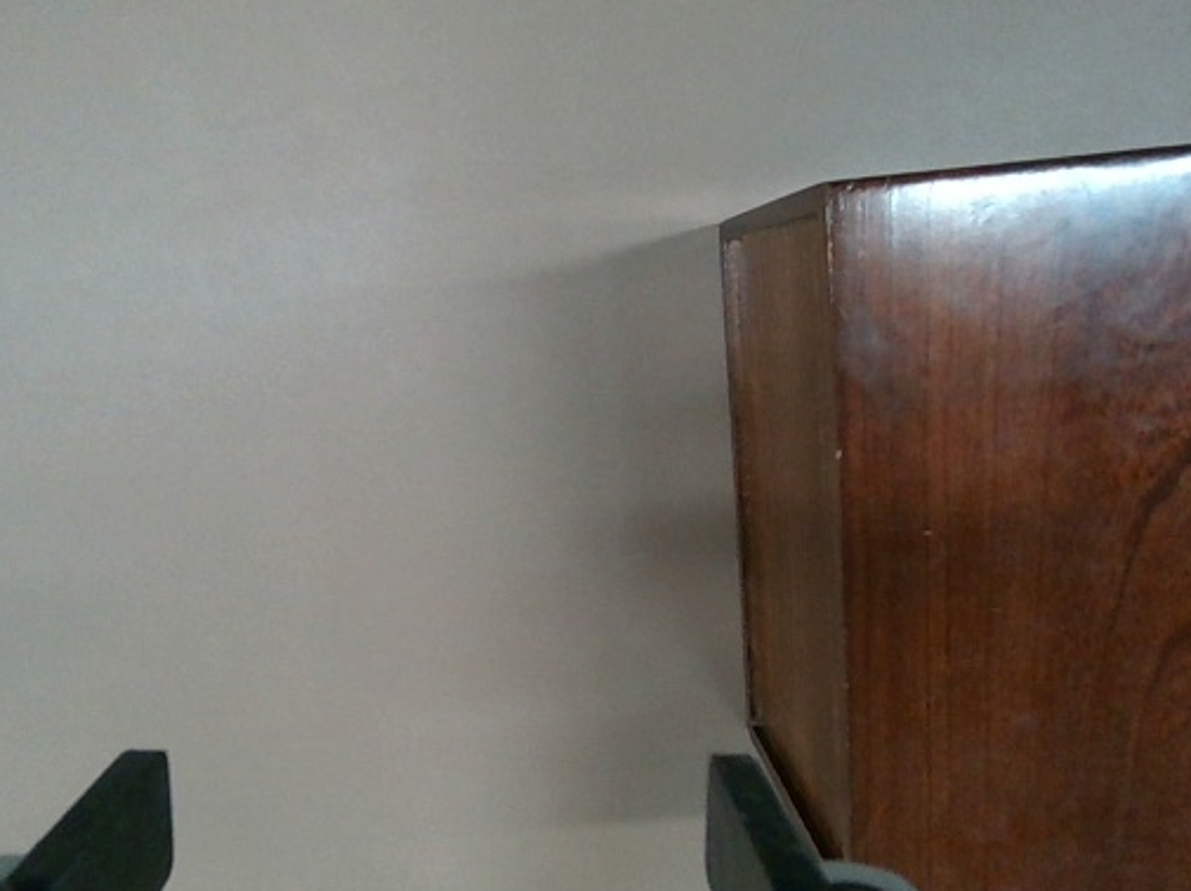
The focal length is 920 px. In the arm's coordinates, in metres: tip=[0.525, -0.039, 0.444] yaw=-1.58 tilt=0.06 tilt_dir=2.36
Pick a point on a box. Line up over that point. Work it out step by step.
Box: at (1008, 522)
Going straight down, the gripper lands at: (508, 463)
Error right in the image: about 0.220 m
Error up in the image: about 0.000 m
Image right, in the arm's axes = (cos(yaw), sin(yaw)) = (cos(-1.58), sin(-1.58)) = (-0.009, -1.000)
Image up, in the arm's axes = (-sin(yaw), cos(yaw)) = (1.000, -0.009)
Move = error right * image right + error up * image up = 0.220 * (-0.009, -1.000) + 0.000 * (1.000, -0.009) = (-0.002, -0.220) m
New position = tip + move = (0.525, -0.039) + (-0.002, -0.220) = (0.523, -0.259) m
Distance to move = sqrt((-0.002)^2 + (-0.220)^2) = 0.220 m
Lined up before the move (within 0.02 m)? 0.220 >= 0.02, so no
